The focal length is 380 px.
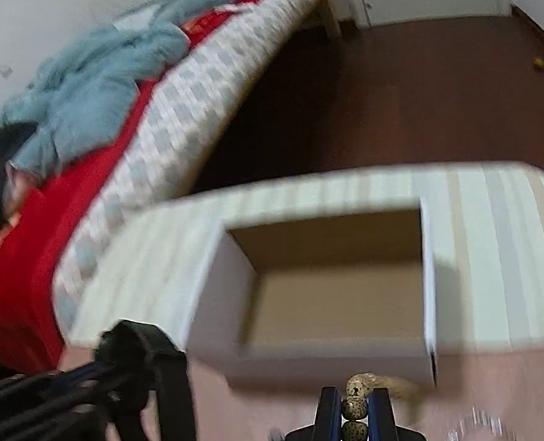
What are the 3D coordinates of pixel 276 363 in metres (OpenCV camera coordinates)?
(0.001, 0.104, 0.265)

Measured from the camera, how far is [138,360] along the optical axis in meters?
0.157

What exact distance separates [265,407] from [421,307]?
0.496 ft

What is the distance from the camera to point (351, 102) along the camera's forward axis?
57.08 inches

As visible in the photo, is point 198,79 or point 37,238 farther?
point 198,79

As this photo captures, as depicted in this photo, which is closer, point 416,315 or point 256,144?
point 416,315

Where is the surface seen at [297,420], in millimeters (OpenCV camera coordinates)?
(15, 151, 260)

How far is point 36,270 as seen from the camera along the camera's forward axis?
505 mm

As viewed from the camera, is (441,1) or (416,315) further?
(441,1)

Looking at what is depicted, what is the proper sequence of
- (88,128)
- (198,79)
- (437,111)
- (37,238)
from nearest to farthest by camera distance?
(37,238) → (88,128) → (198,79) → (437,111)

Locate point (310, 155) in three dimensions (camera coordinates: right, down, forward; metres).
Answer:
(0.123, -0.223, 1.282)

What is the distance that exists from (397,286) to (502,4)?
230.5 centimetres

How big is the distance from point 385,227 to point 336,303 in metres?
0.078

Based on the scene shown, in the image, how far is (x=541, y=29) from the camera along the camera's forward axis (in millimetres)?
1366

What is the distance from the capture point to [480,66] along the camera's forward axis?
4.495 ft

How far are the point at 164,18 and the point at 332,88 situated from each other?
1.087 m

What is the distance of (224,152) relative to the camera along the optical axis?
1519mm

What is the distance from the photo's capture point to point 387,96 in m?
1.400

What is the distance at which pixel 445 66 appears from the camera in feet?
4.734

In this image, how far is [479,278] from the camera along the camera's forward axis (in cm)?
27.8

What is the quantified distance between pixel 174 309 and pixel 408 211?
10.32 inches

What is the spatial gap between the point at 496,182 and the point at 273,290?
24.7 cm

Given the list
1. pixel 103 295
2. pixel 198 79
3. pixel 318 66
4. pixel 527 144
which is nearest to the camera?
pixel 103 295
